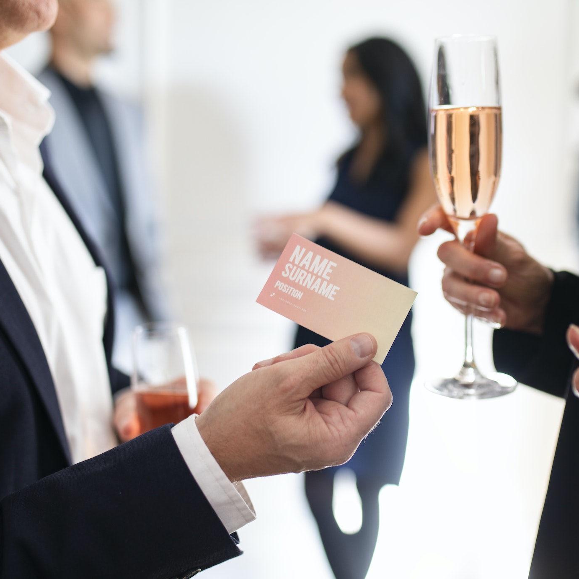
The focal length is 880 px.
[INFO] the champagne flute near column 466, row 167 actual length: 0.248 meters
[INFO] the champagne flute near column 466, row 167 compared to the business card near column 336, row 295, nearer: the business card
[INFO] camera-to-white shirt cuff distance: 0.511 meters
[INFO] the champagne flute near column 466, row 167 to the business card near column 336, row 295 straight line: 0.163 meters
